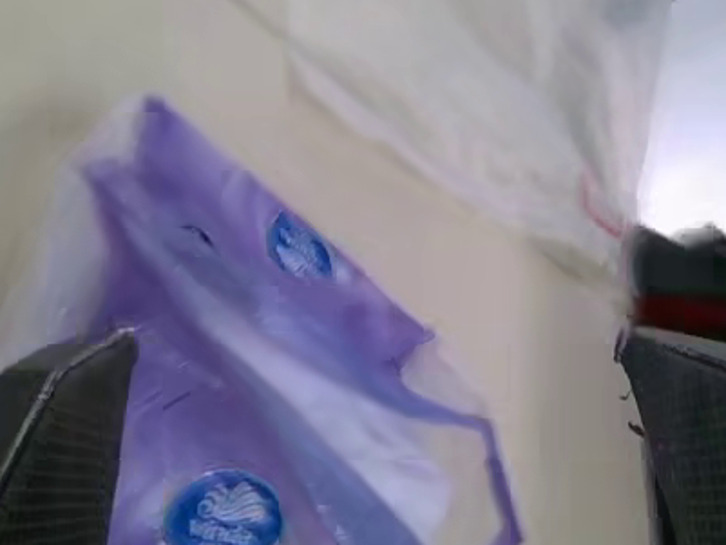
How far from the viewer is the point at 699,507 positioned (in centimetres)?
8.5

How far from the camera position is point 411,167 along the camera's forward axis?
335 mm

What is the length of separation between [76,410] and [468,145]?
1.041 feet

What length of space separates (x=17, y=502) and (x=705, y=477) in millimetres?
74

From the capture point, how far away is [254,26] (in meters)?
0.280

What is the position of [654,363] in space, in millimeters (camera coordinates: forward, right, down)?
(100, 39, 12)

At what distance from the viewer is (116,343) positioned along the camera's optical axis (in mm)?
91

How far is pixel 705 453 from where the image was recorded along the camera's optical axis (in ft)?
0.280

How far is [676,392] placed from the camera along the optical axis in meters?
0.093

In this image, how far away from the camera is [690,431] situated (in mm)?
89

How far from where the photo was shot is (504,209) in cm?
39.6

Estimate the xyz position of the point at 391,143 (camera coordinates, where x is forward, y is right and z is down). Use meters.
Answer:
(0.326, 0.012, -0.057)

